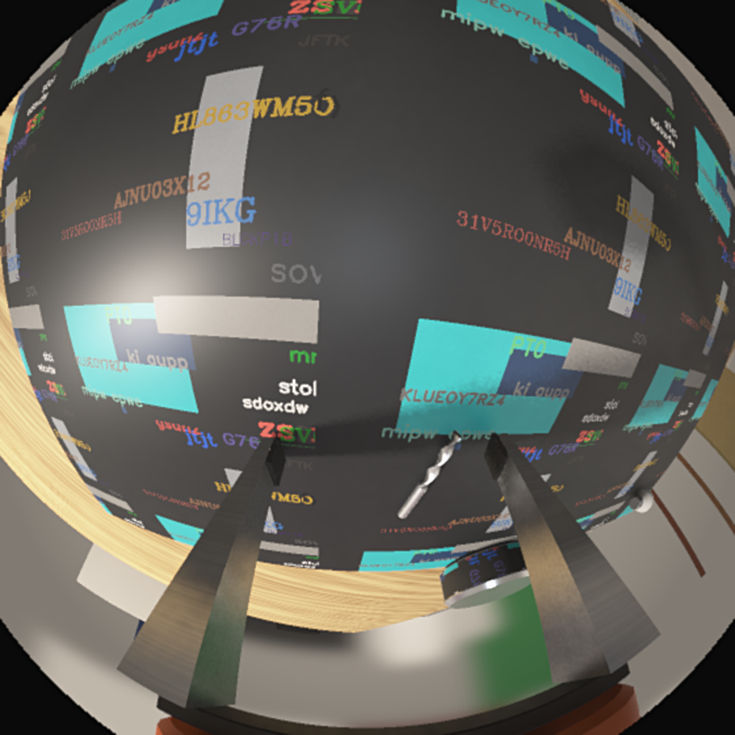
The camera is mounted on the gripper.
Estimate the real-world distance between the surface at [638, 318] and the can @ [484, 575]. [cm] 18.9 cm
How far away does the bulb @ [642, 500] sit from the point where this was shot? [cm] 16.0 cm
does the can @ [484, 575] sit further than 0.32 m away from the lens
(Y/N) N
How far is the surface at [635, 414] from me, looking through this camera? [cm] 11.4 cm
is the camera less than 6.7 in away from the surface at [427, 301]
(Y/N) Y
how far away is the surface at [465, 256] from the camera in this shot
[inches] 2.9 in
